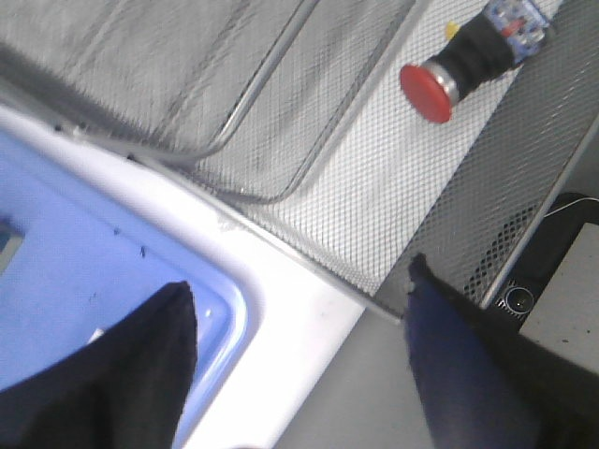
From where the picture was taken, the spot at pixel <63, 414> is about 2.4 inches away.
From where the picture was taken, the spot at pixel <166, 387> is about 3.7 inches away.
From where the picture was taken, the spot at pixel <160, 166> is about 9.6 inches away.
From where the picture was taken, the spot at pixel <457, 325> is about 3.6 inches away.
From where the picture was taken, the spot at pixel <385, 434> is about 41.3 inches away.
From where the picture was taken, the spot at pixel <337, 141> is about 14.4 inches away.
